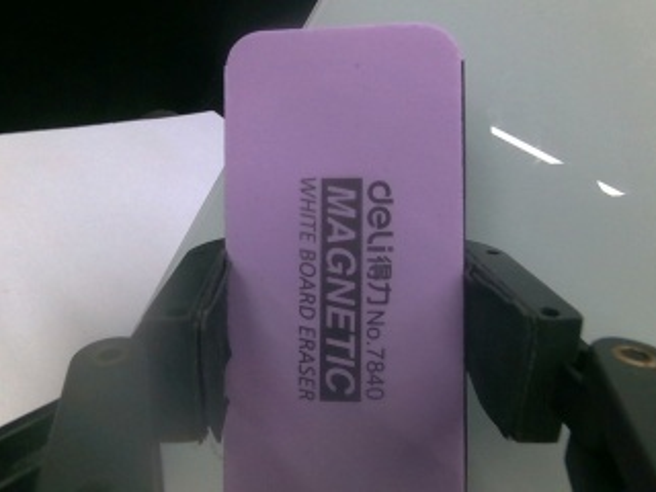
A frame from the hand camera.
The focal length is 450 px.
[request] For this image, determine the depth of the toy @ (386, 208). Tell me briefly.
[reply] No toy in view, so I can't say.
[request] Out of the purple whiteboard eraser @ (343, 255) and the point at (95, 162), which is closer in? Tell me briefly.
[reply] The purple whiteboard eraser @ (343, 255) is nearer.
[request] At what distance from the camera does the point at (361, 80) appear? Tell me briefly.
[reply] The point at (361, 80) sits about 3 inches away.
[request] Can you tell how far the point at (447, 173) is from the camera? Tell me briefly.
[reply] Depth: 3 inches.
